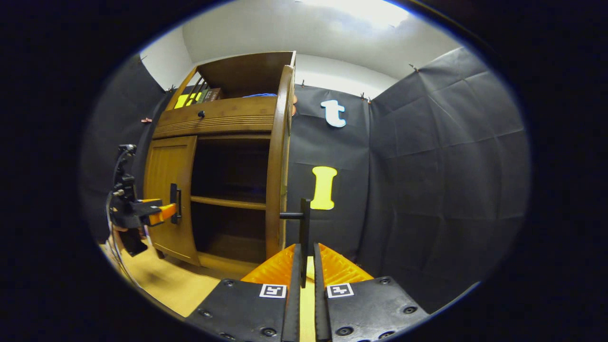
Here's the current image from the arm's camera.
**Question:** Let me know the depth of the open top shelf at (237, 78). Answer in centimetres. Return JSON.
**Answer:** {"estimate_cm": 67.4}

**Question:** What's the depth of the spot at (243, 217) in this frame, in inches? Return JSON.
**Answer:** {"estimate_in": 30.2}

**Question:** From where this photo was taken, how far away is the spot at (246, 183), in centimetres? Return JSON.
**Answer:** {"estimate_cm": 75.7}

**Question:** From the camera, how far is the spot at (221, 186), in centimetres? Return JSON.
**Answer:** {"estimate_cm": 73.1}

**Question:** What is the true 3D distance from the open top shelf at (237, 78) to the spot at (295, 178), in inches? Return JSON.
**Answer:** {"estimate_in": 32.3}

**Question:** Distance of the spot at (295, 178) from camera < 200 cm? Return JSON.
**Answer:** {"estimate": true}

